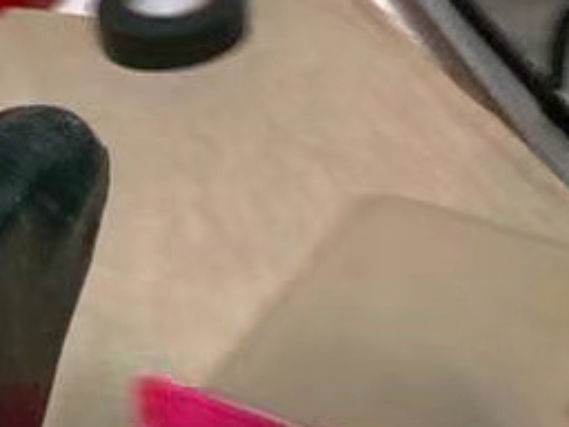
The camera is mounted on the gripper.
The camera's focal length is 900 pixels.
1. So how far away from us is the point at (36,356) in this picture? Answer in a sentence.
I'd say 8.3cm.
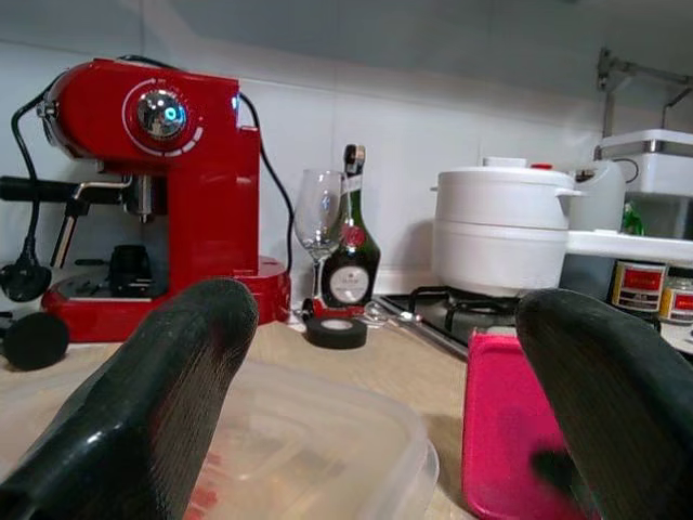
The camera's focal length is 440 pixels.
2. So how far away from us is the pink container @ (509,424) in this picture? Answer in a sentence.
I'd say 22.0cm.
